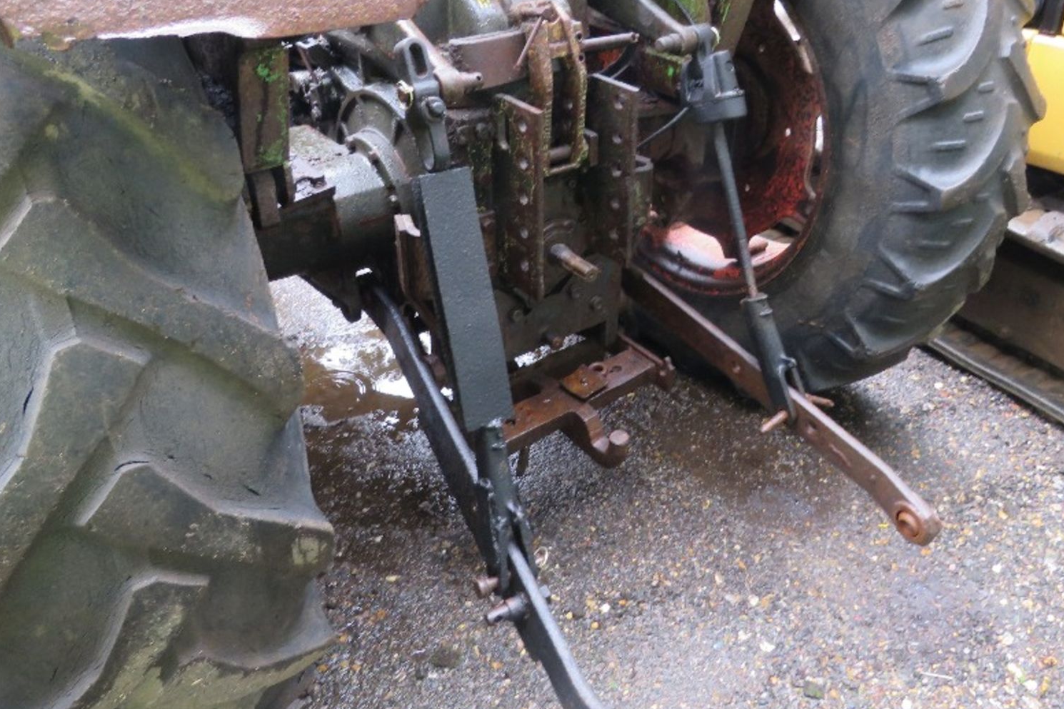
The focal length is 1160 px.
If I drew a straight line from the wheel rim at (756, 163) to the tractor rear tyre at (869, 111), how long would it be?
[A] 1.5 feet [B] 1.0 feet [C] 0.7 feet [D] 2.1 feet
A

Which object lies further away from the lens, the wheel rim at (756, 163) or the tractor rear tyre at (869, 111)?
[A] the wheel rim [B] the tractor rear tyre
A

